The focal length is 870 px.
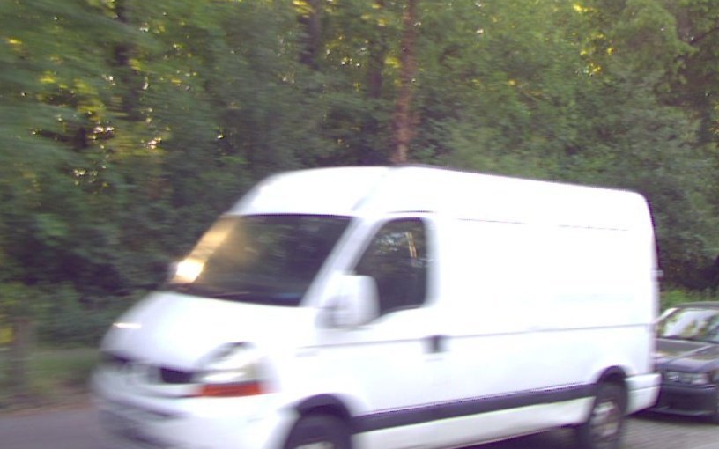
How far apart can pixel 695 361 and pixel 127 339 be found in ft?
22.7

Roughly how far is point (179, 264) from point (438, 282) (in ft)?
7.09

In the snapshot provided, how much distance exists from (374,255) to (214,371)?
140 centimetres

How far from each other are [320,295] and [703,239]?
51.5 feet

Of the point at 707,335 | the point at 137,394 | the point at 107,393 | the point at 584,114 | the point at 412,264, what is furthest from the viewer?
the point at 584,114

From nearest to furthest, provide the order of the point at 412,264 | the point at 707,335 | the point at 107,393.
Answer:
the point at 107,393, the point at 412,264, the point at 707,335

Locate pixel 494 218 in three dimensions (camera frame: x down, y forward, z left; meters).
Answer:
(-0.04, 7.06, -1.06)

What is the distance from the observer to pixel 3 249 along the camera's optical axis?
1782cm

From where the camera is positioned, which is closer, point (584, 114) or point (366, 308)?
point (366, 308)

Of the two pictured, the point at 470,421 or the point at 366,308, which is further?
the point at 470,421

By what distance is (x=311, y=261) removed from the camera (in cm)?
601

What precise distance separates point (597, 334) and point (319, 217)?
121 inches

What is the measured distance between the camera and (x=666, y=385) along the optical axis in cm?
1023

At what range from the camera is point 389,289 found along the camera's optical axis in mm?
6584

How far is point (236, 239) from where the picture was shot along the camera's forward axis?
666cm

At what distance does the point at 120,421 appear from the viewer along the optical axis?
5927 mm

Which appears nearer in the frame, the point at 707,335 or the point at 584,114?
the point at 707,335

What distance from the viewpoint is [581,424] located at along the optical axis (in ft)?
26.0

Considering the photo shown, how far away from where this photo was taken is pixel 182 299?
6282 millimetres

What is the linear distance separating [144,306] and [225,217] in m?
1.07

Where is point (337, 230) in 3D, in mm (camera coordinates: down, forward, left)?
(40, 6159, 168)

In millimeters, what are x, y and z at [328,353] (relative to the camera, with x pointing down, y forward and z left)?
(832, 5790, 214)

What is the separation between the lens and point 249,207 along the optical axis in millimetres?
7029
